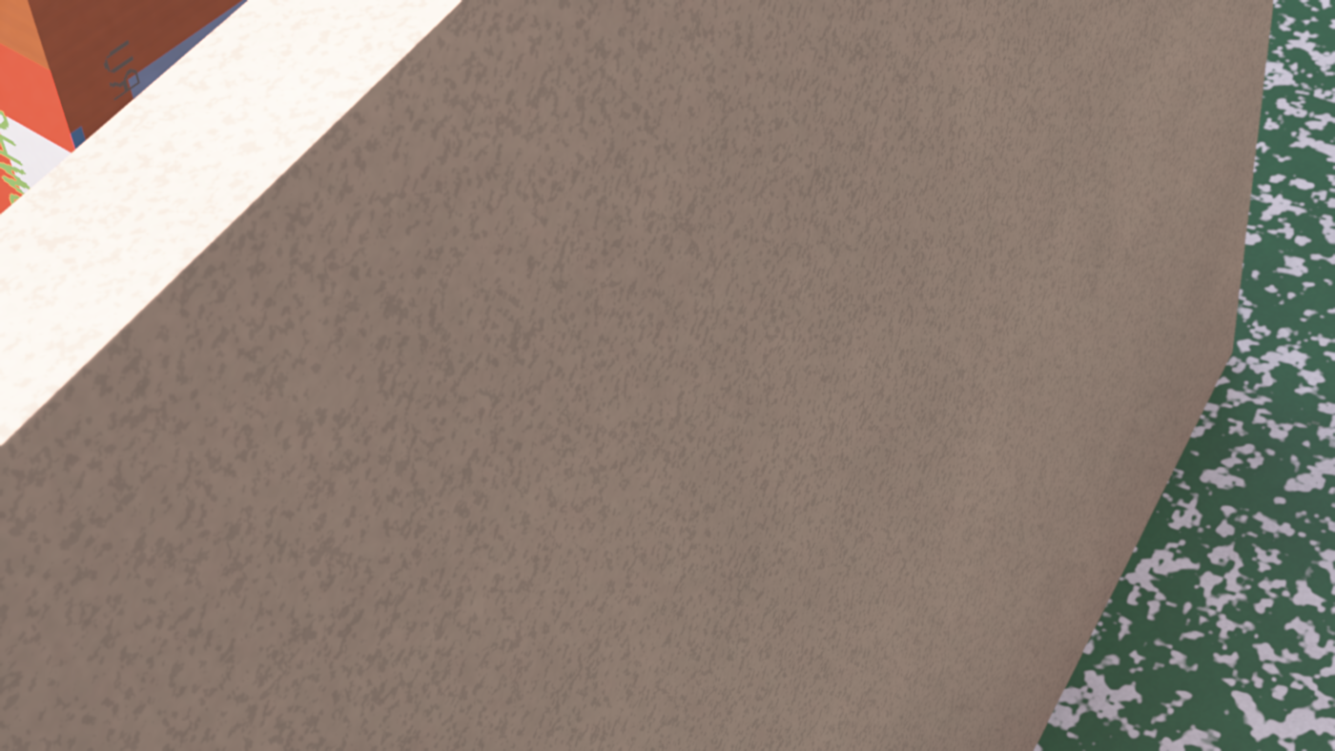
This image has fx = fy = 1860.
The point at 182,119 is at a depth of 0.112 m.
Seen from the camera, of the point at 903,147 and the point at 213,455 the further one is the point at 903,147.
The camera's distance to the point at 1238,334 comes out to 0.393 m.
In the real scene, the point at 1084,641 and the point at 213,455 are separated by 0.257 m, point to point.
